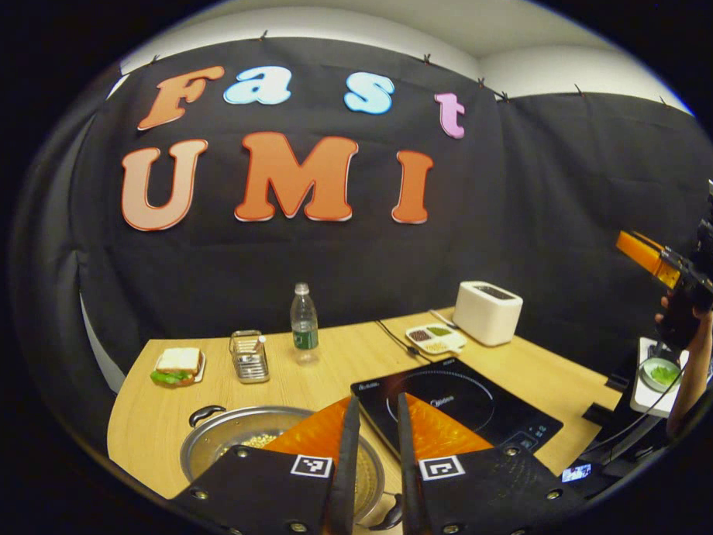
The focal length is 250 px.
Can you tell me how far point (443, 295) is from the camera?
3.328 ft

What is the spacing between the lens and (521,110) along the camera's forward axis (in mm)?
708

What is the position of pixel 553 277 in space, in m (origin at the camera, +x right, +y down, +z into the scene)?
(0.814, 0.043, 0.790)

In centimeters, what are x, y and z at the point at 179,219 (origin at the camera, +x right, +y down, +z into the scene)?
(-50.5, -15.8, 56.1)

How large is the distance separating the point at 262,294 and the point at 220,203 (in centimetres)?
35.0

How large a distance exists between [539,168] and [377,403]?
1.08 metres

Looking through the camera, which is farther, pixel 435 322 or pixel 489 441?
pixel 435 322

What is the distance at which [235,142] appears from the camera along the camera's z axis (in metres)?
0.53

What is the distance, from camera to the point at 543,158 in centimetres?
70.5

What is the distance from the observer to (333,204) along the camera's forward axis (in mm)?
720

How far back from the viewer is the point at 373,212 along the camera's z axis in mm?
774

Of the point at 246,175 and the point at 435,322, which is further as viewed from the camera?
the point at 435,322

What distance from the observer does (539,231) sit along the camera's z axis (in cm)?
78.7

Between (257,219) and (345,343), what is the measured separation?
0.48 metres

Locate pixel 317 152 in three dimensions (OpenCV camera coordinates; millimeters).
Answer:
(-115, -365, 621)

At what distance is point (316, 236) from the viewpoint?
0.74 metres

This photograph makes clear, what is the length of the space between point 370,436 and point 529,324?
90.2 centimetres

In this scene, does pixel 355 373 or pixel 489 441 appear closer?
pixel 489 441

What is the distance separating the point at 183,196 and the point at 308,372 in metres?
0.62

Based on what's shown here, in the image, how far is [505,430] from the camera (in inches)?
10.01

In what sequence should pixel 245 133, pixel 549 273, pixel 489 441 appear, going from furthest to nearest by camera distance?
pixel 549 273 > pixel 245 133 > pixel 489 441

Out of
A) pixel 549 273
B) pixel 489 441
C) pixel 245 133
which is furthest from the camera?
pixel 549 273

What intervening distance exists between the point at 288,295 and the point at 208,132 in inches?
24.70
